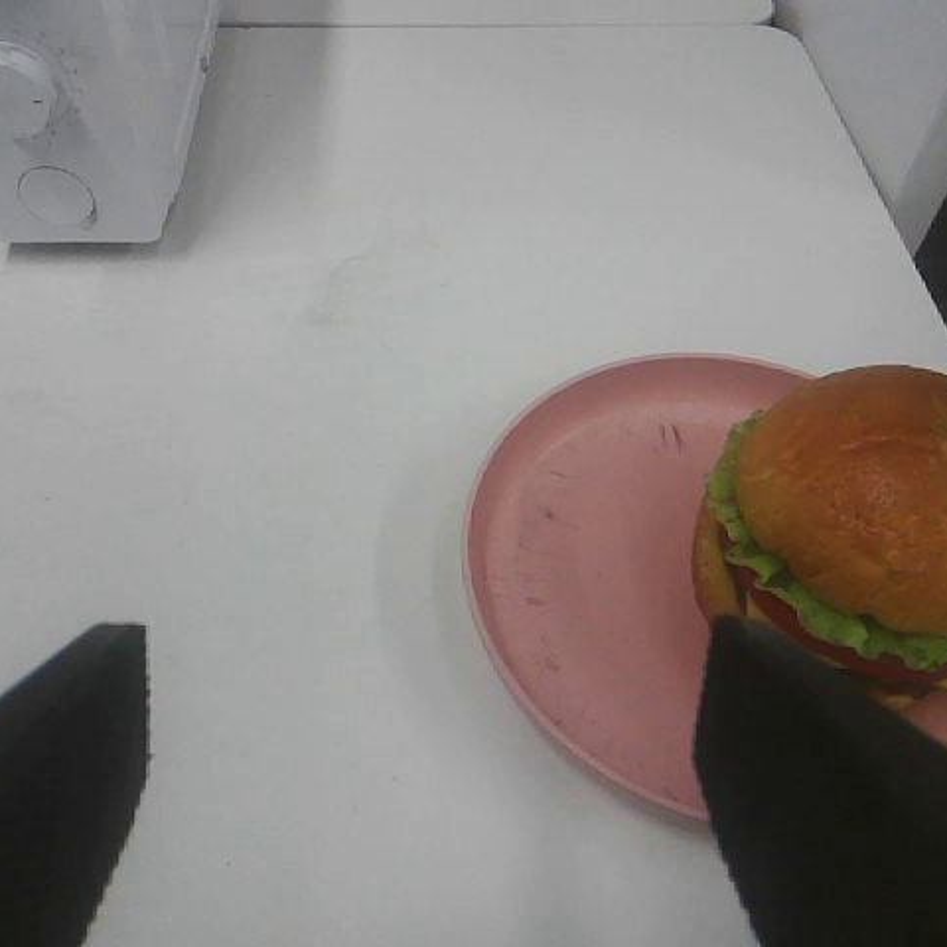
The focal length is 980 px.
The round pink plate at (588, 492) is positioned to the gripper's right.
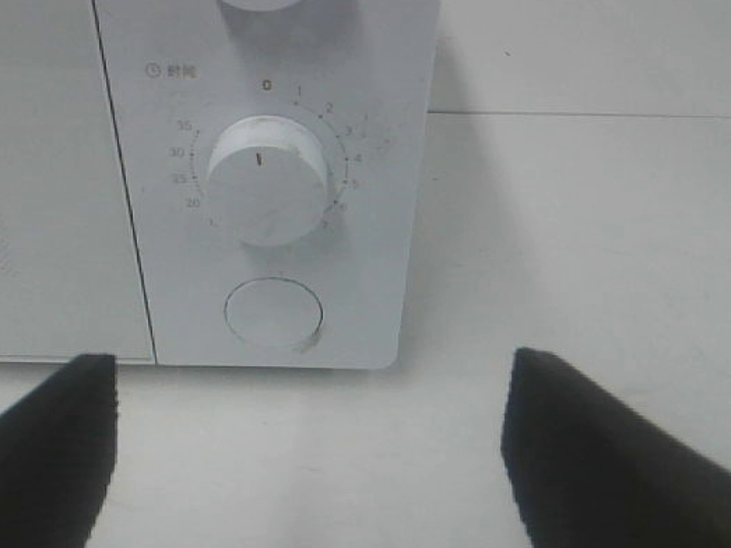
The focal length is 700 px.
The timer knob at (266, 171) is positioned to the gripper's left.
